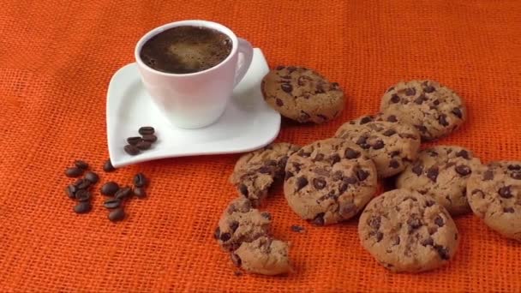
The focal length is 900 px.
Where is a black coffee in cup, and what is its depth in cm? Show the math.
Pixel: (186, 50)
Edges: (140, 54), (230, 44)
Span in pixels = √((230 − 140)² + (54 − 44)²) = 91 px
Actual span ≈ 6.2 cm
Distance = focal length × actual span ÷ span in pixels = 900 × 6.2 ÷ 91 = 61.3 cm
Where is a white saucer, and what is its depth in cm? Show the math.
Pixel: (180, 142)
Edges: (108, 123), (279, 116)
Span in pixels = √((279 − 108)² + (123 − 116)²) = 171 px
Actual span ≈ 12.0 cm
Distance = focal length × actual span ÷ span in pixels = 900 × 12.0 ÷ 171 = 63.2 cm
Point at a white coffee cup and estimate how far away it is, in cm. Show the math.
Pixel: (196, 86)
Edges: (154, 102), (252, 53)
Span in pixels = √((252 − 154)² + (102 − 53)²) = 110 px
Actual span ≈ 7.3 cm
Distance = focal length × actual span ÷ span in pixels = 900 × 7.3 ÷ 110 = 59.7 cm
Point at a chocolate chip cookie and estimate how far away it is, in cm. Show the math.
Pixel: (408, 231)
Edges: (360, 217), (457, 247)
Span in pixels = √((457 − 360)² + (247 − 217)²) = 102 px
Actual span ≈ 6.2 cm
Distance = focal length × actual span ÷ span in pixels = 900 × 6.2 ÷ 102 = 54.7 cm
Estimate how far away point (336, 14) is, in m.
0.76
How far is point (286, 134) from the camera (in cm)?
63.5
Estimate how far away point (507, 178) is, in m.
0.56
